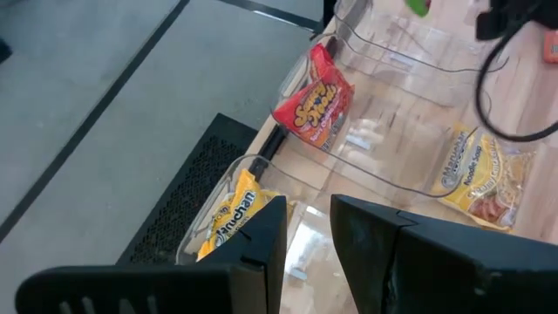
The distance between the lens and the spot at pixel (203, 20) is 1.779 m.
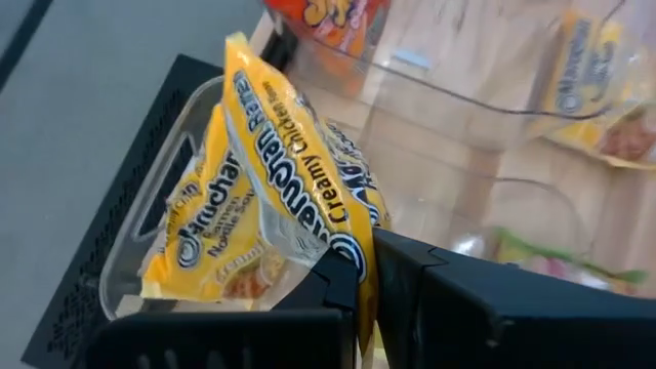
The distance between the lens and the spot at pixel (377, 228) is 0.104 m.
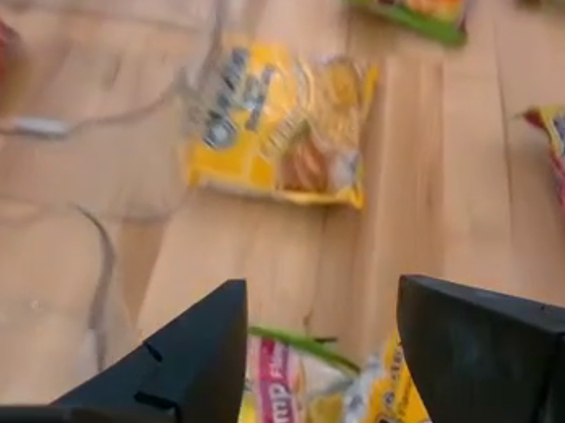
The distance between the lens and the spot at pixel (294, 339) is 0.283 m.
